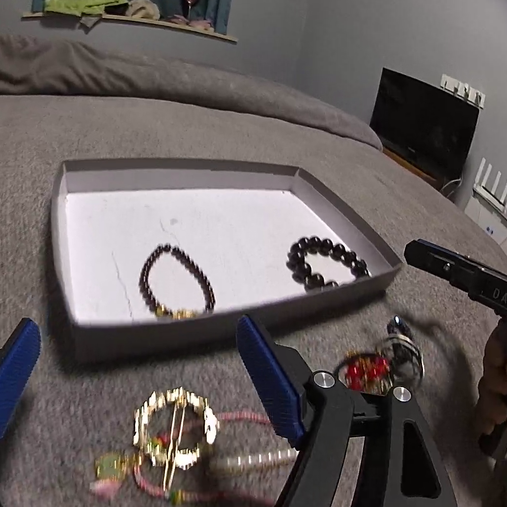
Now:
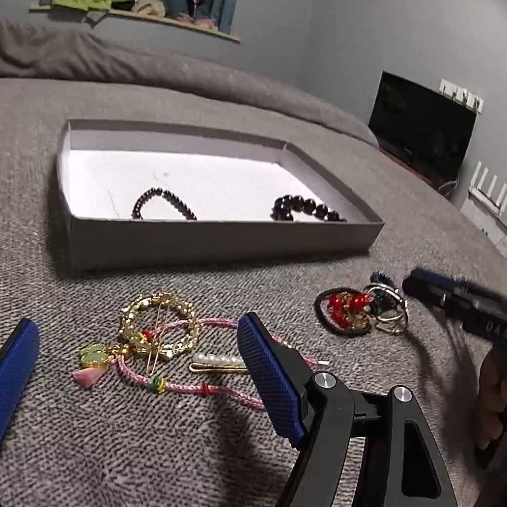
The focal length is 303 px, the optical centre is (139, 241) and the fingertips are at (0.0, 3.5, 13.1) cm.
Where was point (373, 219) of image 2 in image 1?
[392, 260]
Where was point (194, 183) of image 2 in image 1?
[204, 232]
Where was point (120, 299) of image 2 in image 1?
[132, 399]
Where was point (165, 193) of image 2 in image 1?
[174, 250]
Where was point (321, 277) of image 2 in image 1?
[339, 338]
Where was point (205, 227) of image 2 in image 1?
[221, 318]
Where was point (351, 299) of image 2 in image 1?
[370, 367]
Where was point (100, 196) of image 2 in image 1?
[103, 261]
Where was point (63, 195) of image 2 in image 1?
[62, 283]
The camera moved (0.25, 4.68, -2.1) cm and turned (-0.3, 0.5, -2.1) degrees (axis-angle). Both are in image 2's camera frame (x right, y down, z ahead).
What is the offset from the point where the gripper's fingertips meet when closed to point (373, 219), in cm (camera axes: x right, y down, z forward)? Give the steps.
Same point in image 1: (392, 260)
Lens distortion: too large to triangulate
Depth ≈ 24.0 cm
Right of the camera ≈ 23.8 cm
Down from the camera ≈ -2.2 cm
Offset = (right, down, depth) - fingertips = (23.8, -2.2, 24.0) - (0.0, 3.5, 13.1) = (23.8, -5.7, 10.9) cm
Between the fingers? no
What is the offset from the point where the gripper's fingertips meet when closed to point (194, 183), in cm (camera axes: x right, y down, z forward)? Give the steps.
Same point in image 1: (204, 232)
Lens distortion: small
Corrected for the turn = (204, 232) rotated by (0.3, -0.5, 2.1) degrees = (202, 233)
Parallax in y = 233 - 183 = 50 px
Pixels from centre = 233 - 241 = -8 px
Depth = (focal length * move down - pixels from centre * move ahead) / parallax = (303 * 4.68 - (-8) * (-2.1)) / 50 = (1418.04 - 16.8) / 50 = 1401.24 / 50 = 28.0 cm
Right of the camera = (x - centre x) * depth / focal length = (194 - 139) * 28.0 / 303 = 5.1 cm
Down from the camera = (y - centre y) * depth / focal length = (183 - 241) * 28.0 / 303 = -5.4 cm
Offset = (right, down, depth) - fingertips = (5.1, -5.4, 28.0) - (0.0, 3.5, 13.1) = (5.1, -8.9, 14.9) cm
Between the fingers? no
